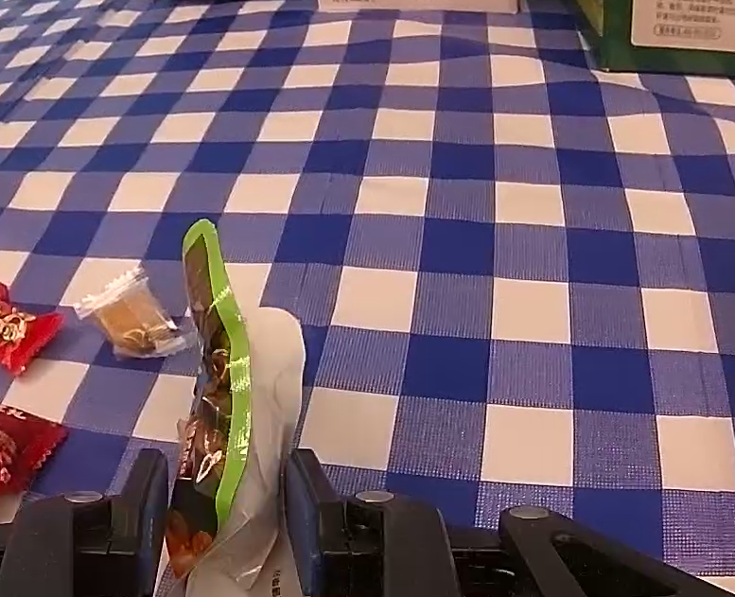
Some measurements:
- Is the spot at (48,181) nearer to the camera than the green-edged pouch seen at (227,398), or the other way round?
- The green-edged pouch seen at (227,398).
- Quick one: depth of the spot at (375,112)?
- 34 cm.
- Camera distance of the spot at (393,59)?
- 38 cm.
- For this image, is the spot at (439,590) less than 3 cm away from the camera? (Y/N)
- N.
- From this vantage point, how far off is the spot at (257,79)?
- 38 cm.
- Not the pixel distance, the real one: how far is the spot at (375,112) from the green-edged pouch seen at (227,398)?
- 23 cm.
